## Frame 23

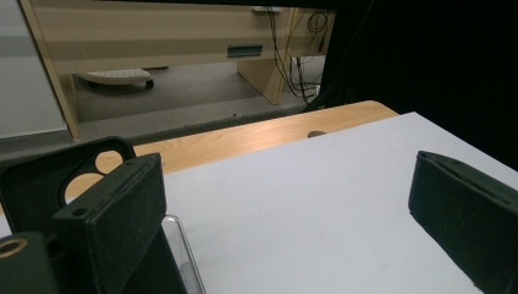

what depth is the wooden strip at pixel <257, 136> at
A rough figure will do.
around 47 centimetres
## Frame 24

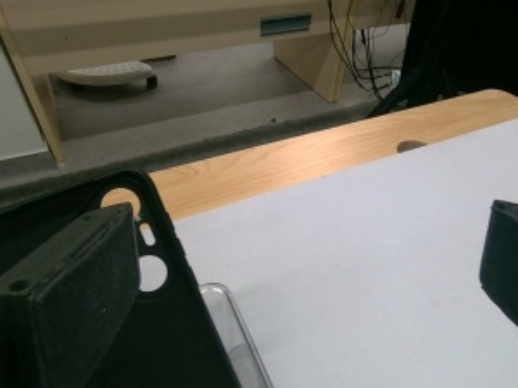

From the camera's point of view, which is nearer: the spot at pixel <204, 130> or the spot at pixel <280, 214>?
the spot at pixel <280, 214>
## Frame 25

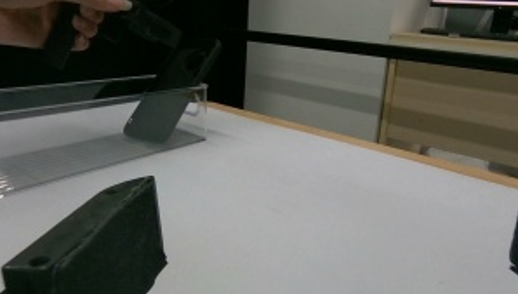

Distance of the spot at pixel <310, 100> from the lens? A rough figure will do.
around 175 centimetres
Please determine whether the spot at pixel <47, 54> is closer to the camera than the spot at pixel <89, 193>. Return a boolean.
false
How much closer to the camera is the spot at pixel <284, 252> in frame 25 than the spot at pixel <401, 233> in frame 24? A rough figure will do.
4 centimetres
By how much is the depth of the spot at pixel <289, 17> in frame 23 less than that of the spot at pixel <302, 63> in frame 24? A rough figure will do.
38 centimetres
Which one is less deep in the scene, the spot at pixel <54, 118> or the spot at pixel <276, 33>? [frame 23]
the spot at pixel <54, 118>
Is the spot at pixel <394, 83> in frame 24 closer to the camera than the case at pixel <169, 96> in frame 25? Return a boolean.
false
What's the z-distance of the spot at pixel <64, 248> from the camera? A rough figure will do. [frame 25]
around 7 centimetres
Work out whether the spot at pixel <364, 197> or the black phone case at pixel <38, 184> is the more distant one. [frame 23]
the spot at pixel <364, 197>
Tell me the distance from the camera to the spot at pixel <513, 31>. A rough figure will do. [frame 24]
around 120 centimetres
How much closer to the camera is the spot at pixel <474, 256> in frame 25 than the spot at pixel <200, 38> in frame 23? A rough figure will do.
105 centimetres
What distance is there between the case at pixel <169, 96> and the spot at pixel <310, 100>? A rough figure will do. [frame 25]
around 135 centimetres
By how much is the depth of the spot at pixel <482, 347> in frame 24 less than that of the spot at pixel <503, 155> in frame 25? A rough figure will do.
106 centimetres
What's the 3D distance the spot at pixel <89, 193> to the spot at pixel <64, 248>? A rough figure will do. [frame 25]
around 32 centimetres
